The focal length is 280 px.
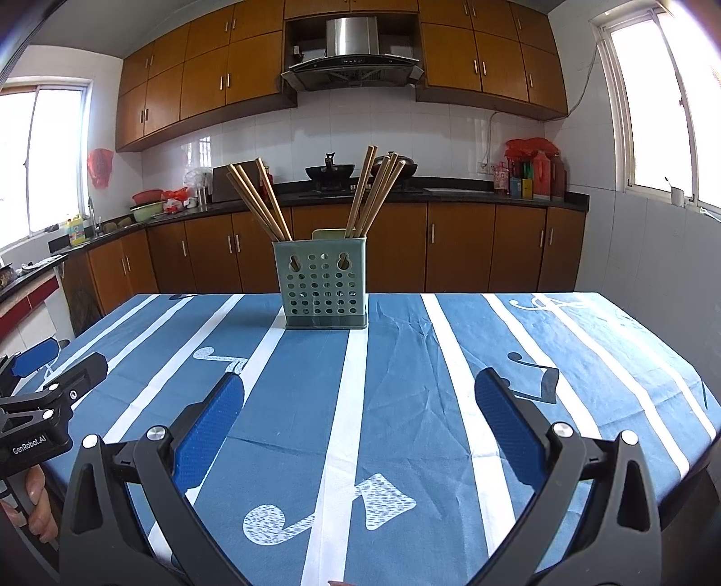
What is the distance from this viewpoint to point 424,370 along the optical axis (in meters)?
0.338

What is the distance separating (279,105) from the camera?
166.4 centimetres

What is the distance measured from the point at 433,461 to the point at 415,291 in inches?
59.46

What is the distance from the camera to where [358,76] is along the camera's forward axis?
149.0 centimetres

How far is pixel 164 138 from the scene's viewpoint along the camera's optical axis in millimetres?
1720

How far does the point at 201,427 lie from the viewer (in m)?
0.073

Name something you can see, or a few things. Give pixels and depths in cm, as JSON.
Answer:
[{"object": "green holder", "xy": [320, 285], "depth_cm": 41.3}, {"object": "blue striped tablecloth", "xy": [396, 360], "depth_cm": 36.1}]

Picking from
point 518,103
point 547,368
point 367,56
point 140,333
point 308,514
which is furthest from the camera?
point 518,103

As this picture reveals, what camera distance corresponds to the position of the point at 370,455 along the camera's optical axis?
22.5cm

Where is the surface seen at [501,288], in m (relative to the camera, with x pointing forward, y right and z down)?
(1.655, 0.923, -0.029)

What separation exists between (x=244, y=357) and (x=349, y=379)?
0.160 meters

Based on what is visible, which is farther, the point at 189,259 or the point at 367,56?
the point at 189,259

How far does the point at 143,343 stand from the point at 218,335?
0.520 ft

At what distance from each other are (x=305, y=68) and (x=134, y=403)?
1848 millimetres

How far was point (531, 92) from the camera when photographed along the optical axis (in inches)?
51.08

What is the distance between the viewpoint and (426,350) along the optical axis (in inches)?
15.00

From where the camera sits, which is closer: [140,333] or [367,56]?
[140,333]

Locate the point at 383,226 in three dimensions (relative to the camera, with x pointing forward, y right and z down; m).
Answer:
(1.539, 0.129, -0.375)
